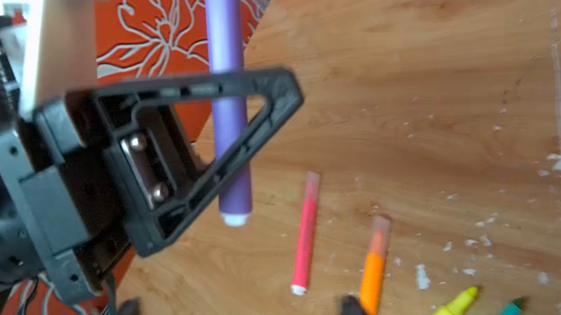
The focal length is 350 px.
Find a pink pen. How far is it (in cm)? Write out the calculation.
Location: (302, 265)
Endpoints: (298, 295), (316, 172)
Apparent span = √((316 - 298)² + (295 - 172)²) = 124 px
Physical span ≈ 13.6 cm
Depth = focal length × physical span / apparent span = 350 × 13.6 / 124 = 38.4 cm
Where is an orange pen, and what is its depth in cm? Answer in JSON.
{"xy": [383, 226], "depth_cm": 34.8}
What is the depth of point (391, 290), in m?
0.318
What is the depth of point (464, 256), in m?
0.294
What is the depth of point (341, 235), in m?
0.382
